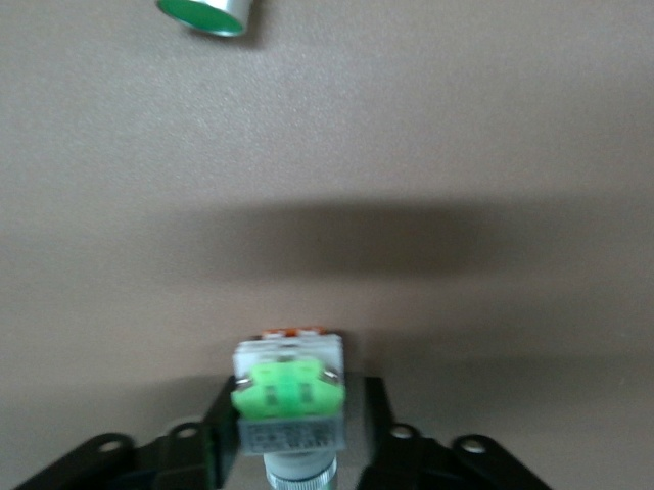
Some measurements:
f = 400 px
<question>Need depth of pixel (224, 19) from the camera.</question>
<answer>From where the picture was taken, pixel (224, 19) is about 11.7 centimeters away.</answer>
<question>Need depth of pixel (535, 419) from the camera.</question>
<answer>From where the picture was taken, pixel (535, 419) is about 16.6 centimeters away.</answer>
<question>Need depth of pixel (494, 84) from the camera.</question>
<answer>From where the picture was taken, pixel (494, 84) is about 13.7 centimeters away.</answer>
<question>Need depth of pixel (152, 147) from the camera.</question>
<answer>From where the picture was taken, pixel (152, 147) is about 14.0 centimeters away.</answer>
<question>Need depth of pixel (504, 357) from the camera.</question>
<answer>From where the picture was taken, pixel (504, 357) is about 16.0 centimeters away.</answer>
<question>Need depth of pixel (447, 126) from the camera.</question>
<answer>From where the picture was taken, pixel (447, 126) is about 14.0 centimeters away.</answer>
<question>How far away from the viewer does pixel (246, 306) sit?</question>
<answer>The camera sees pixel (246, 306) at a depth of 15.4 centimeters.</answer>
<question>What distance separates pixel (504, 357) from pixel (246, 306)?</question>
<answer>Pixel (246, 306) lies at a distance from pixel (504, 357) of about 10.5 centimeters.</answer>
